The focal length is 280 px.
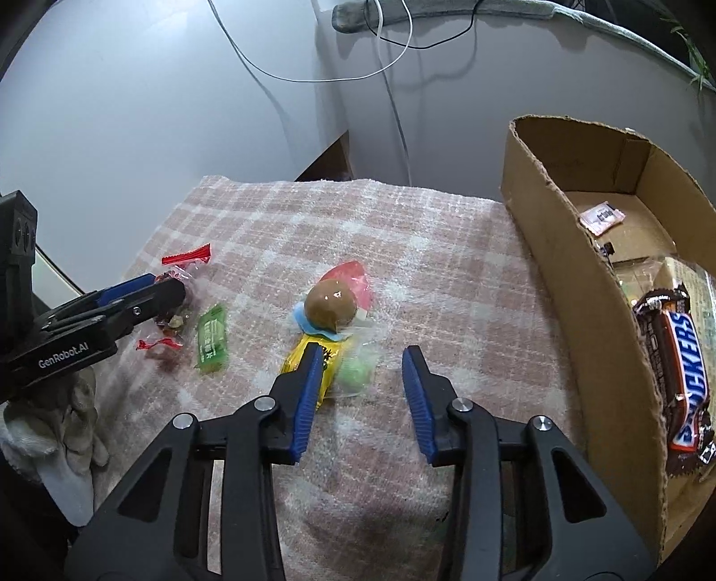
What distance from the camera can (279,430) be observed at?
6.8 cm

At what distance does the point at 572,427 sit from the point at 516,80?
20.96 inches

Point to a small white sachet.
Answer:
[602,217]

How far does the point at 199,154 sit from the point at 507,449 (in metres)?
0.422

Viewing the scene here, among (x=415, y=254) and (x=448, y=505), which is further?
(x=415, y=254)

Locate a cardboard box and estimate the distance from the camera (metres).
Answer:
(577,286), 0.088 metres

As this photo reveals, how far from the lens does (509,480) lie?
8.1cm

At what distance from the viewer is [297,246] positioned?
0.188 metres

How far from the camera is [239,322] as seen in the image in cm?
16.0

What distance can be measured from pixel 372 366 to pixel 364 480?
2.18 inches

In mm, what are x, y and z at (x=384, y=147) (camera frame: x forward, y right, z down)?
(604, 58, -323)

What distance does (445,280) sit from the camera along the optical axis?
148 mm

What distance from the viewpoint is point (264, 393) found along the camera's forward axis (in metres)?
0.130

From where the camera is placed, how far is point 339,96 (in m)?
0.528

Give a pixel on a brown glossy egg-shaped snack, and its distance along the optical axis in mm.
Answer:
[330,302], 137 mm

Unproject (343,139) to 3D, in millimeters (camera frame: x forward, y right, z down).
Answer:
(623, -40, -357)

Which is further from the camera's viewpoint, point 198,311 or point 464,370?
point 198,311

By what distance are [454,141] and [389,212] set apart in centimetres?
44.2

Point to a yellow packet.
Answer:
(330,369)

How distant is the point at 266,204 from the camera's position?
0.750 ft

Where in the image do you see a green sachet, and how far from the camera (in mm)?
(210, 340), 154 mm

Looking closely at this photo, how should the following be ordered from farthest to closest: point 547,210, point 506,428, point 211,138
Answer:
point 211,138 > point 547,210 > point 506,428
